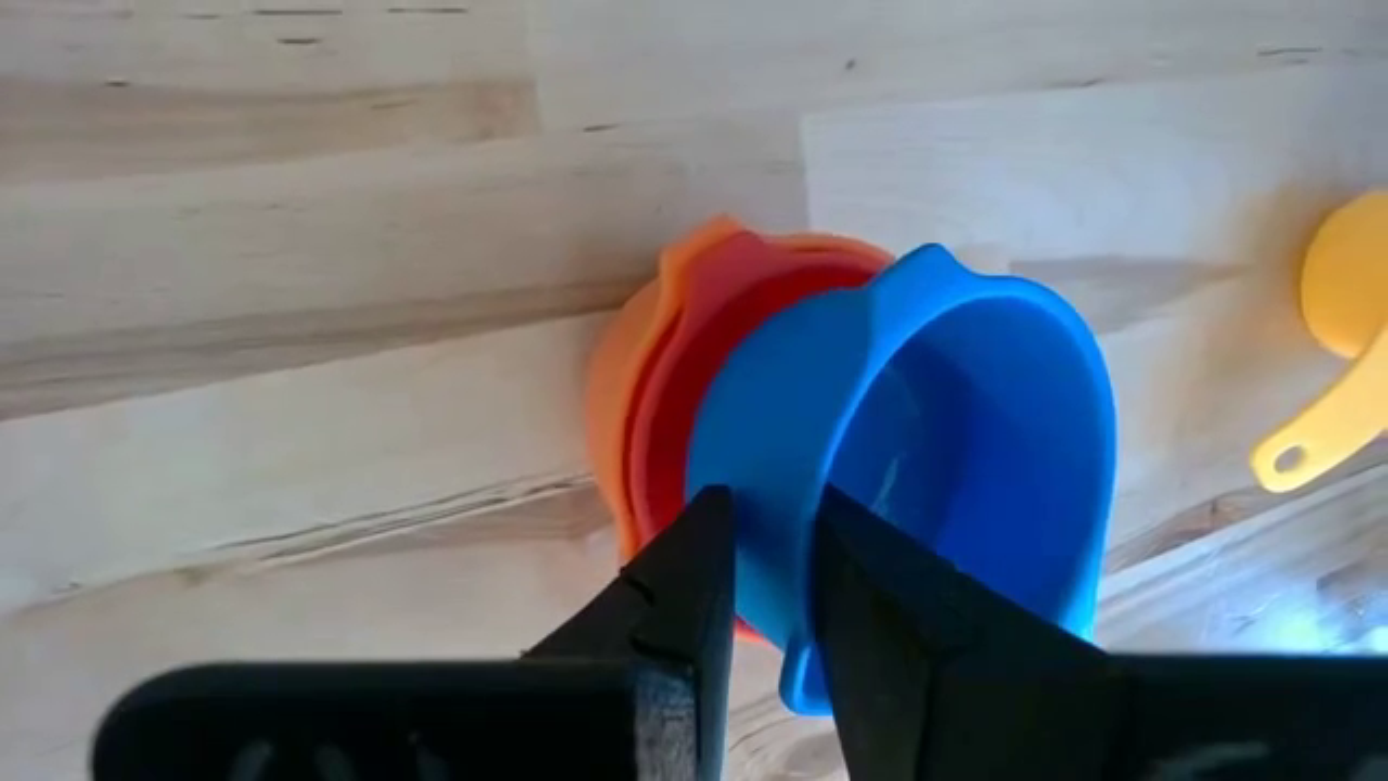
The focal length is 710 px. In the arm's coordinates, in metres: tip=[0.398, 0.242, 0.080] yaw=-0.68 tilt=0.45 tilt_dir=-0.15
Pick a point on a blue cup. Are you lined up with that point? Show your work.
Blue cup: at (955, 454)
Spot straight below the gripper: (626, 422)
Offset right in the picture ≈ 0.052 m
Offset up in the picture ≈ 0.001 m
Picture right, in the arm's axes = (cos(yaw), sin(yaw)) = (cos(-0.68), sin(-0.68)) = (0.778, -0.629)
Picture up, in the arm's axes = (-sin(yaw), cos(yaw)) = (0.629, 0.778)
Move = offset right × picture right + offset up × picture up = 0.052 × (0.778, -0.629) + 0.001 × (0.629, 0.778) = (0.041, -0.032) m
Target = tip + move = (0.398, 0.242) + (0.041, -0.032) = (0.439, 0.210) m
Length of the move = √(0.041² + (-0.032)²) = 0.052 m
Lined up (within 0.02 m)? 0.052 ≥ 0.02, so no
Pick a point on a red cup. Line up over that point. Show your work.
Red cup: at (684, 413)
Spot straight below the gripper: (626, 422)
Offset right in the picture ≈ -0.006 m (measured in the arm's xy plane; from this camera angle, the point appears right of the landing spot)
Offset up in the picture ≈ 0.013 m
Picture right, in the arm's axes = (cos(yaw), sin(yaw)) = (cos(-0.68), sin(-0.68)) = (0.778, -0.629)
Picture up, in the arm's axes = (-sin(yaw), cos(yaw)) = (0.629, 0.778)
Move = offset right × picture right + offset up × picture up = -0.006 × (0.778, -0.629) + 0.013 × (0.629, 0.778) = (0.004, 0.014) m
Target = tip + move = (0.398, 0.242) + (0.004, 0.014) = (0.402, 0.256) m
Length of the move = √(0.004² + 0.014²) = 0.015 m
Lined up before moving (within 0.02 m)? 0.015 < 0.02, so yes
